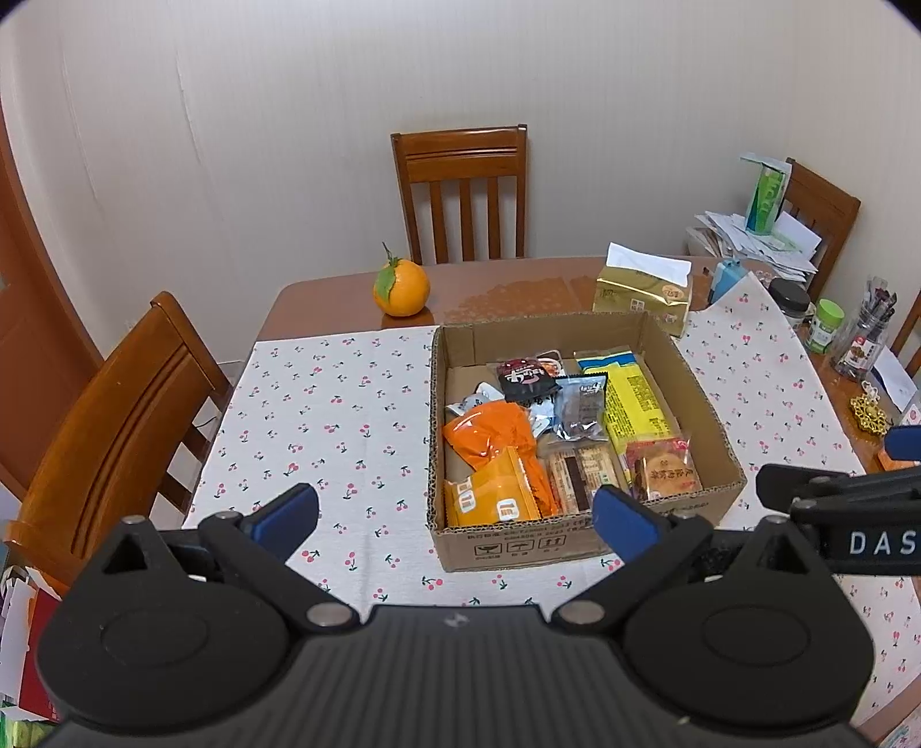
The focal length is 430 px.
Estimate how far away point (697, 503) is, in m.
0.28
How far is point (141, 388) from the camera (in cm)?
42.6
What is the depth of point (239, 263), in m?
1.32
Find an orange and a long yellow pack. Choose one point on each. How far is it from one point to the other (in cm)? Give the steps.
Orange: pixel (401, 286), depth ≈ 55.7 cm
Long yellow pack: pixel (634, 413), depth ≈ 39.5 cm
Gap across the image ≈ 29.4 cm
Depth gap = 55.7 - 39.5 = 16.2 cm
Straight-line distance = √(gap across the image² + depth gap²) = √(29.4² + 16.2²) = 33.6 cm
